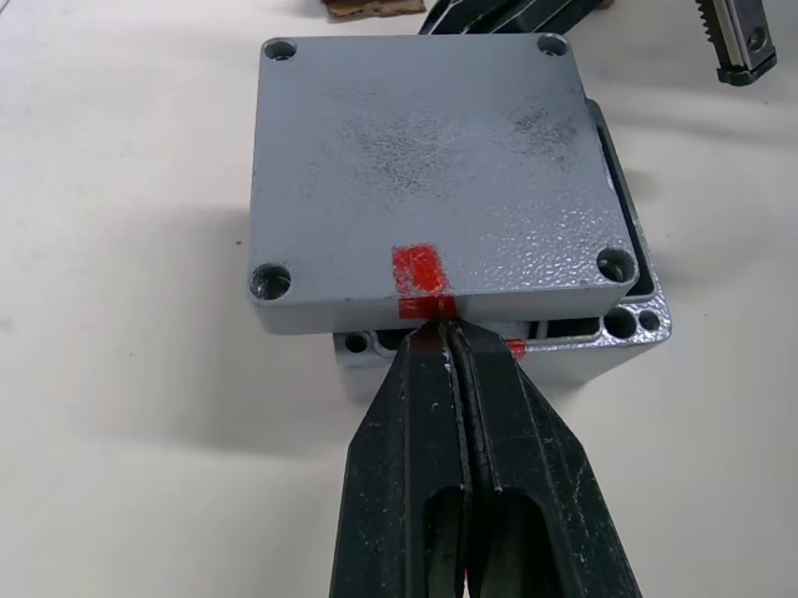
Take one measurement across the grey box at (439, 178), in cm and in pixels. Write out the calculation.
Physical size ~ 7.3 cm
Edge pixels: (254, 188), (607, 169)
Size in pixels = sqrt((607 - 254)**2 + (188 - 169)**2) = 354 px
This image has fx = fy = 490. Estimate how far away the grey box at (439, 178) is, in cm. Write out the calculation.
Depth = focal length * physical size / size in pixels = 490 * 7.3 / 354 = 10.1 cm
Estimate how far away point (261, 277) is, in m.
0.09
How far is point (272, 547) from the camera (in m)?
0.12
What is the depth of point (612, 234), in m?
0.10
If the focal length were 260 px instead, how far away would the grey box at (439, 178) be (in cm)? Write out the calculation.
Depth = focal length * physical size / size in pixels = 260 * 7.3 / 354 = 5.4 cm
